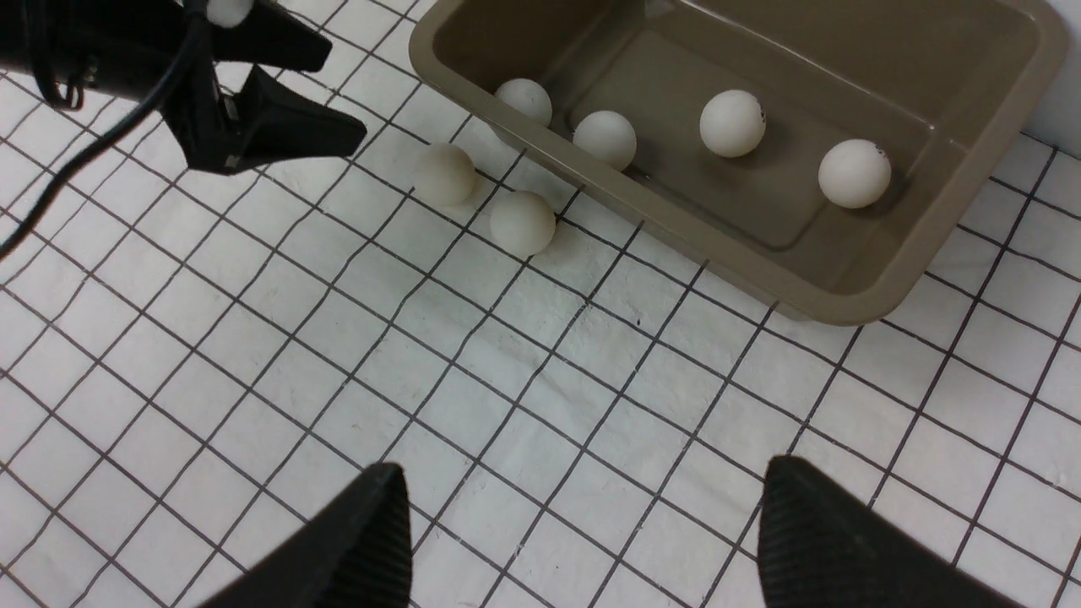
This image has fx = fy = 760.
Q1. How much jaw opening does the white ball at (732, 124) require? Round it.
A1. approximately 4 cm

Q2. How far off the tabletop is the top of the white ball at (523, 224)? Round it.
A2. approximately 3 cm

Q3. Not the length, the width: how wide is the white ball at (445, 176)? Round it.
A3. approximately 4 cm

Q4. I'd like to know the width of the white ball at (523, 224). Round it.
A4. approximately 4 cm

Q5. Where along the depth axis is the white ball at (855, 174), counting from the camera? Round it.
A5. approximately 45 cm

